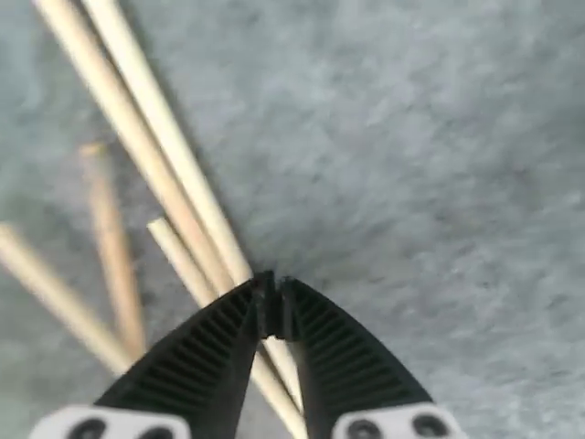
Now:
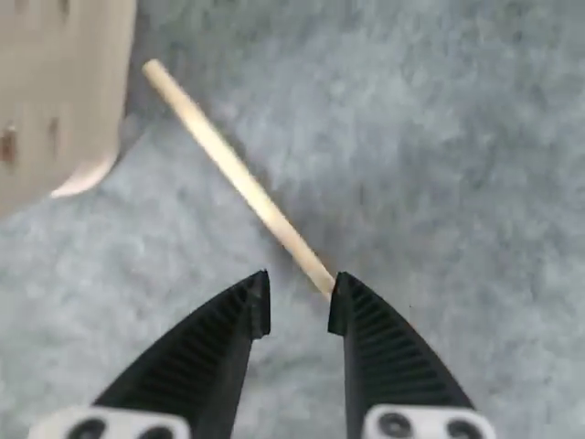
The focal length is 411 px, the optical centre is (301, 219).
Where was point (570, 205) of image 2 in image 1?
out of view
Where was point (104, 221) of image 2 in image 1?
out of view
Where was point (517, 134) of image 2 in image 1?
out of view
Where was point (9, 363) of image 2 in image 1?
out of view
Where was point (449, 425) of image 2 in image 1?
on the gripper
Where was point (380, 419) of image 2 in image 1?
on the gripper
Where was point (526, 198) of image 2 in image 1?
out of view
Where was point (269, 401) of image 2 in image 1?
out of view
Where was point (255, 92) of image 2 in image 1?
out of view
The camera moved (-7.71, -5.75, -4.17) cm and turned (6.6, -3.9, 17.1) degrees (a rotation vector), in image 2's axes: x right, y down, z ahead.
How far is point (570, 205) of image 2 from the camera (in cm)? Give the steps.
Same point in image 1: out of view, so can't triangulate
Depth ≈ 13.3 cm
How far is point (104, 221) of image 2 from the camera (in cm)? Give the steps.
Same point in image 1: out of view, so can't triangulate
Depth ≈ 12.3 cm
